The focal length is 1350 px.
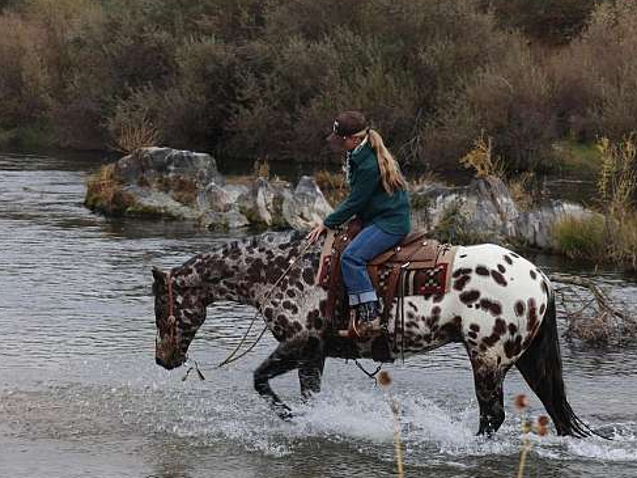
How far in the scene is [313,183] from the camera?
22.0 m

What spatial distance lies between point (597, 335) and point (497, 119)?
63.9 feet

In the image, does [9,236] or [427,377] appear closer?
[427,377]

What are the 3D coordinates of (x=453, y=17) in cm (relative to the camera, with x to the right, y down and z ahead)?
(355, -583, 3542)

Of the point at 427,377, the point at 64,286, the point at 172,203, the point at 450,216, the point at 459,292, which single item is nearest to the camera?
the point at 459,292

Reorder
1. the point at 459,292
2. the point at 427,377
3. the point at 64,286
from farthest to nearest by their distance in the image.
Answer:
the point at 64,286 → the point at 427,377 → the point at 459,292

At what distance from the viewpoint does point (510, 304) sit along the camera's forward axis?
9262mm

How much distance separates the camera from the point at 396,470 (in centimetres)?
885

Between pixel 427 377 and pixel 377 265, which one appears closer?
pixel 377 265

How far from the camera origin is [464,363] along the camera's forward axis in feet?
40.9

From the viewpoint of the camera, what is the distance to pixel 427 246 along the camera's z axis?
9634 millimetres

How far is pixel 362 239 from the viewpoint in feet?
31.4

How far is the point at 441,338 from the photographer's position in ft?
31.4

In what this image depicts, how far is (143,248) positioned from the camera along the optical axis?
1949cm

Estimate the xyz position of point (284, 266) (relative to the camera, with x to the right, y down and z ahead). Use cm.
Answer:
(-25, 20, 991)

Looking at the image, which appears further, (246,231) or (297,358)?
(246,231)

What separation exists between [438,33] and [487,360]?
26.9 metres

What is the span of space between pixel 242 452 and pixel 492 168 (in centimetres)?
1422

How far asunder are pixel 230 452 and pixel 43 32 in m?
37.4

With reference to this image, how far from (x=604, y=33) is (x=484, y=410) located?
27534mm

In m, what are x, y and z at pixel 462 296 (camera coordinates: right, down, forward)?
(1.00, 0.40, 9.36)

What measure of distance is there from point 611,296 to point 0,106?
30.0m

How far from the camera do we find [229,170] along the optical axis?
32965mm
